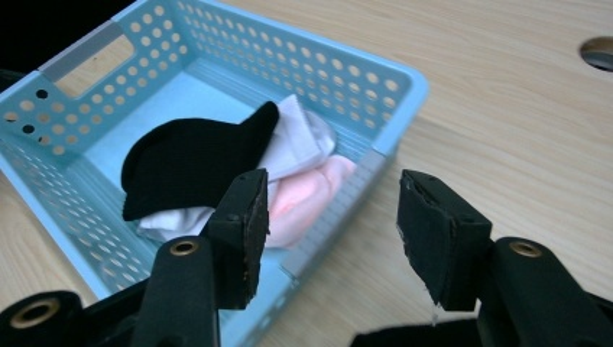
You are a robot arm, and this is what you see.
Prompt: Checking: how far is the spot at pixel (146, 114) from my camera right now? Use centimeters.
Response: 33.6

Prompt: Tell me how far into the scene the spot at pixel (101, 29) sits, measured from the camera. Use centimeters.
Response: 28.9

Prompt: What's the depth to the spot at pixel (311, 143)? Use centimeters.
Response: 24.5

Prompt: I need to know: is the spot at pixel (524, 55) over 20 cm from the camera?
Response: yes

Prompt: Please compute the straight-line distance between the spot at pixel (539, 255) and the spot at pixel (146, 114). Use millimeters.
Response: 359

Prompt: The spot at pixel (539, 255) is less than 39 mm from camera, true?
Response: no

